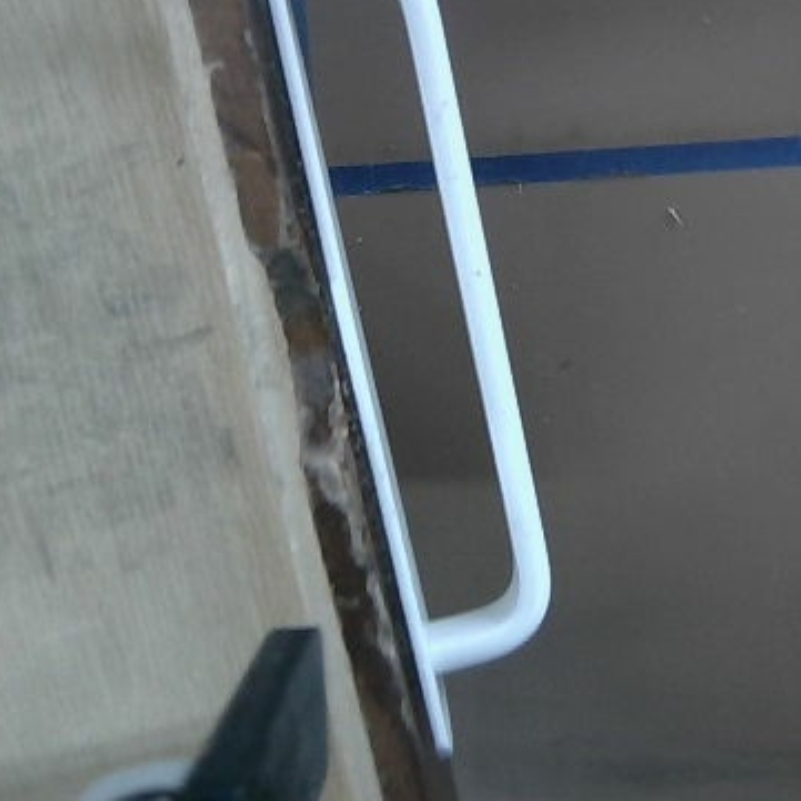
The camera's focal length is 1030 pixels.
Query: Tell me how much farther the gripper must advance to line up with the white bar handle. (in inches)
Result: around 2.8 in
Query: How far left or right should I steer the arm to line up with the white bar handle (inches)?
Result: left: 1.2 in
